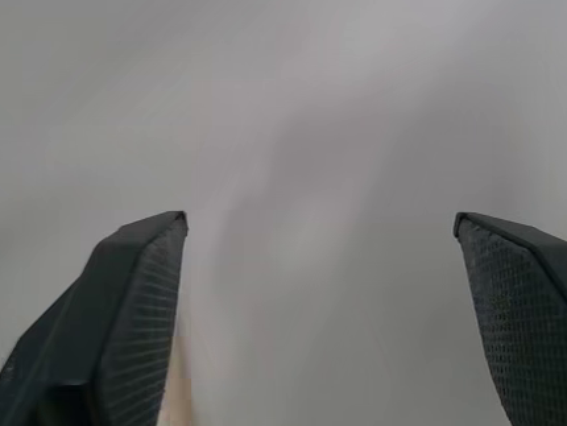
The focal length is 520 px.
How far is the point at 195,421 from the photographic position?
13.8 cm

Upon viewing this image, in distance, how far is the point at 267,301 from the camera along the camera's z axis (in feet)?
0.48

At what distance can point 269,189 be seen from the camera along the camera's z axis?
0.15m

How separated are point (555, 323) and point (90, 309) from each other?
0.06m

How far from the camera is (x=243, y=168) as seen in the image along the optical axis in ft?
0.49

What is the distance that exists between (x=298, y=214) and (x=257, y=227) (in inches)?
0.48

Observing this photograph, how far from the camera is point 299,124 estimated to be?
0.499ft

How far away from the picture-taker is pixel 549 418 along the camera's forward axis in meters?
0.07

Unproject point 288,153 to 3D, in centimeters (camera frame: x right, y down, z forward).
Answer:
(0.1, -1.7, 15.1)

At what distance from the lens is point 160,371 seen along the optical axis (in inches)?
3.11

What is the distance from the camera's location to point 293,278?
0.484 feet

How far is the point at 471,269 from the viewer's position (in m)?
0.10

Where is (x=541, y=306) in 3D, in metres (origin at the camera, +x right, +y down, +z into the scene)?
(0.035, 0.013, 0.072)

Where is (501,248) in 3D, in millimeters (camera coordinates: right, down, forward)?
(35, 6, 85)
